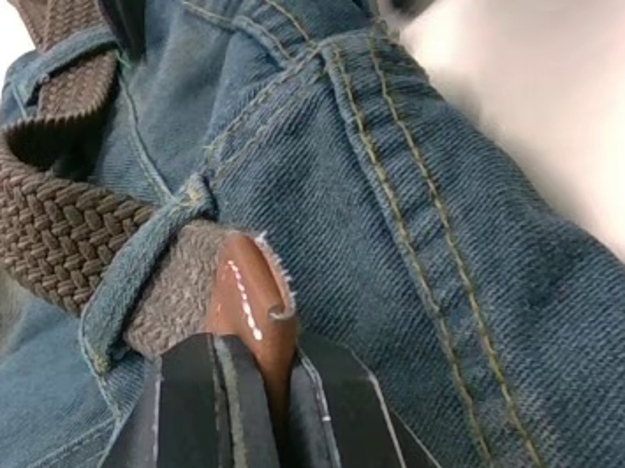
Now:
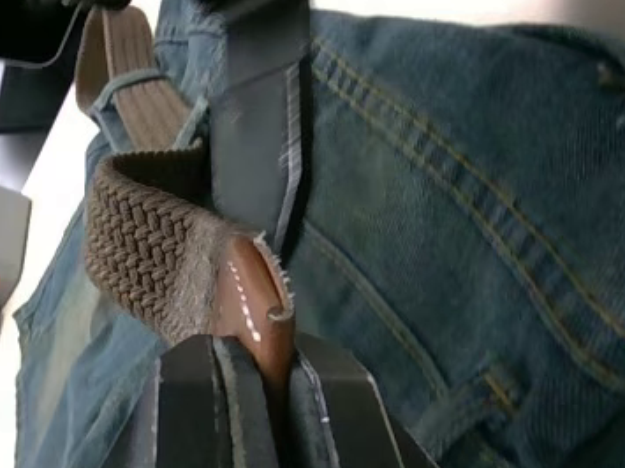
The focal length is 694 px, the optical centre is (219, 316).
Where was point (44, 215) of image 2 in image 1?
out of view
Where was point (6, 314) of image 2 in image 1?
out of view
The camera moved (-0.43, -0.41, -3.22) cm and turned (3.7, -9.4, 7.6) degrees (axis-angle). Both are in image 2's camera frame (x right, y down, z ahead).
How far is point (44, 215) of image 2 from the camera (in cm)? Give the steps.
Match in image 1: out of view, so can't triangulate
Estimated depth ≈ 69.5 cm
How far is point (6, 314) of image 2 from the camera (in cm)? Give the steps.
Match in image 1: out of view, so can't triangulate
Estimated depth ≈ 74.4 cm
